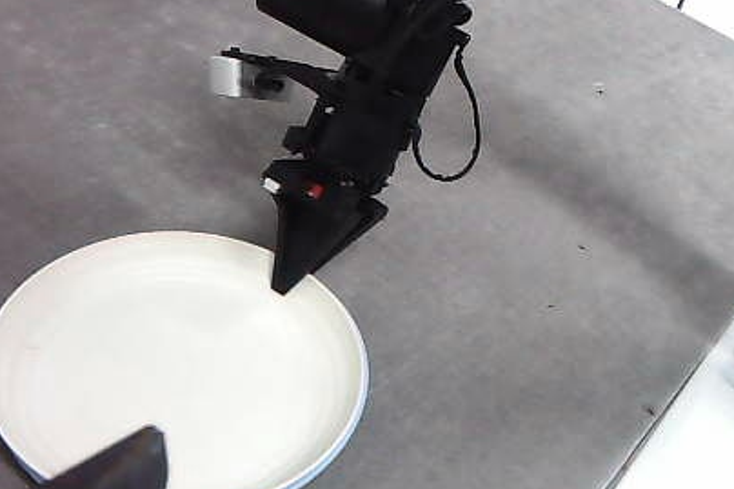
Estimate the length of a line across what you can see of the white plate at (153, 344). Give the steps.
Actual size ≈ 21.0 cm
Opposite edges: (0, 307), (350, 439)
Size in pixels = √((350 - 0)² + (439 - 307)²) = 374 px
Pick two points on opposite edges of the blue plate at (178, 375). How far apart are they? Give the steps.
Actual size ≈ 21.0 cm
Opposite edges: (0, 308), (350, 440)
Size in pixels = √((350 - 0)² + (440 - 308)²) = 374 px
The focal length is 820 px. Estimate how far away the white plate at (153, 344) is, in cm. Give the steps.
Depth = focal length · actual size / size in pixels = 820 · 21.0 / 374 = 46.0 cm
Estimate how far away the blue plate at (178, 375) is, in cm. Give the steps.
Depth = focal length · actual size / size in pixels = 820 · 21.0 / 374 = 46.0 cm
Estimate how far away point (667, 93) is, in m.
0.90
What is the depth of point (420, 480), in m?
0.48
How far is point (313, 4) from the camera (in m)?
0.48
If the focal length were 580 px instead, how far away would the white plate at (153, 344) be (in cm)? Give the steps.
Depth = focal length · actual size / size in pixels = 580 · 21.0 / 374 = 32.6 cm
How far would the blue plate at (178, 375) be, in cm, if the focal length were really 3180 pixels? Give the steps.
Depth = focal length · actual size / size in pixels = 3180 · 21.0 / 374 = 178.6 cm
